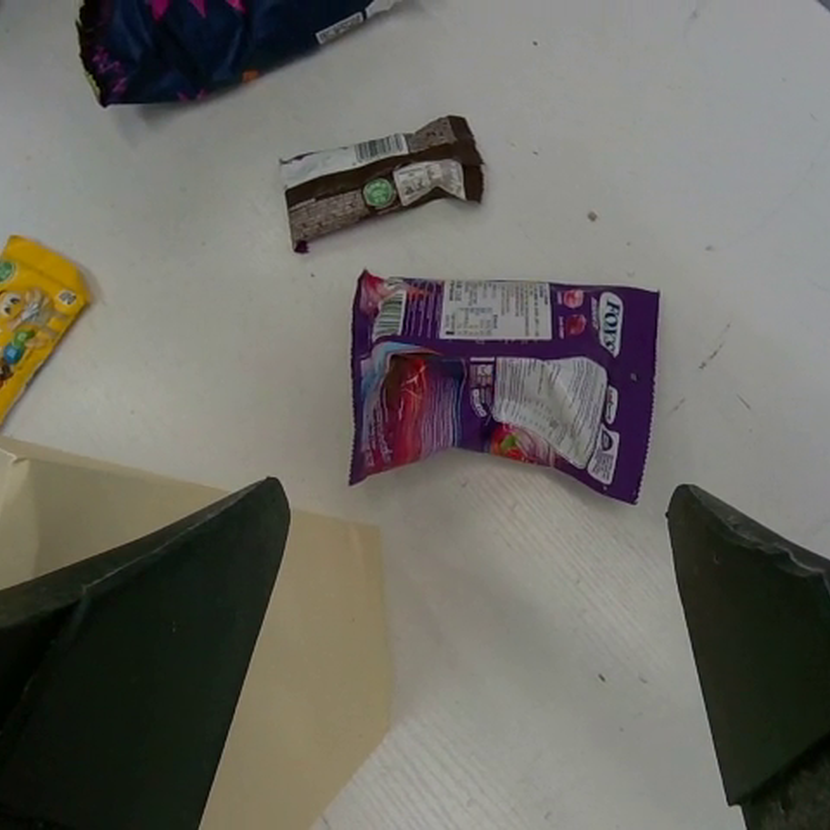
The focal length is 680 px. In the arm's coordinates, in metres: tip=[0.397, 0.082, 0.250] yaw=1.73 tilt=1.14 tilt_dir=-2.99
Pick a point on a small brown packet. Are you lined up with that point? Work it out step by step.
Small brown packet: pixel (338, 189)
Where the gripper would land if lowered straight down: (489, 559)
Error right in the picture ≈ -0.092 m
Error up in the picture ≈ 0.212 m
Picture right, in the arm's axes = (cos(yaw), sin(yaw)) = (cos(1.73), sin(1.73)) = (-0.159, 0.987)
Picture up, in the arm's axes = (-sin(yaw), cos(yaw)) = (-0.987, -0.159)
Move = error right × picture right + error up × picture up = -0.092 × (-0.159, 0.987) + 0.212 × (-0.987, -0.159) = (-0.195, -0.125) m
New position = tip + move = (0.397, 0.082) + (-0.195, -0.125) = (0.202, -0.043) m
Length of the move = √((-0.195)² + (-0.125)²) = 0.232 m
Lined up (within 0.02 m)? 0.232 ≥ 0.02, so no
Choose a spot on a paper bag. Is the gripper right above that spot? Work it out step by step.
Paper bag: pixel (33, 509)
Where the gripper would land if lowered straight down: (489, 559)
Error right in the picture ≈ -0.079 m
Error up in the picture ≈ -0.006 m (measured in the arm's xy plane; from this camera angle, the point appears above the landing spot)
Picture right, in the arm's axes = (cos(yaw), sin(yaw)) = (cos(1.73), sin(1.73)) = (-0.159, 0.987)
Picture up, in the arm's axes = (-sin(yaw), cos(yaw)) = (-0.987, -0.159)
Move = error right × picture right + error up × picture up = -0.079 × (-0.159, 0.987) + (-0.006) × (-0.987, -0.159) = (0.018, -0.077) m
New position = tip + move = (0.397, 0.082) + (0.018, -0.077) = (0.415, 0.005) m
Length of the move = √(0.018² + (-0.077)²) = 0.079 m
Lined up (within 0.02 m)? 0.079 ≥ 0.02, so no
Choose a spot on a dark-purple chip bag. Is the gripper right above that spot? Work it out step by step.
Dark-purple chip bag: pixel (533, 372)
Where the gripper would land if lowered straight down: (489, 559)
Error right in the picture ≈ 0.021 m
Error up in the picture ≈ 0.089 m
Picture right, in the arm's axes = (cos(yaw), sin(yaw)) = (cos(1.73), sin(1.73)) = (-0.159, 0.987)
Picture up, in the arm's axes = (-sin(yaw), cos(yaw)) = (-0.987, -0.159)
Move = error right × picture right + error up × picture up = 0.021 × (-0.159, 0.987) + 0.089 × (-0.987, -0.159) = (-0.091, 0.007) m
New position = tip + move = (0.397, 0.082) + (-0.091, 0.007) = (0.306, 0.089) m
Length of the move = √((-0.091)² + 0.007²) = 0.091 m
Lined up (within 0.02 m)? 0.091 ≥ 0.02, so no
